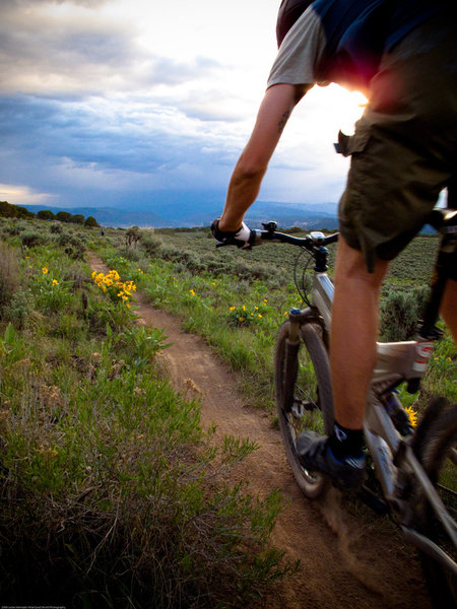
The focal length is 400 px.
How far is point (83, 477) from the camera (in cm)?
105.4
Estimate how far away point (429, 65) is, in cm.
77.8
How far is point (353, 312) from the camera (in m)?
0.907
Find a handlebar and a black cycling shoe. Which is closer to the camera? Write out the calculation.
Handlebar: at (288, 239), depth ≈ 130.3 cm
Black cycling shoe: at (329, 463), depth ≈ 100.2 cm
Compare the depths: 100.2 < 130.3
Closer: black cycling shoe
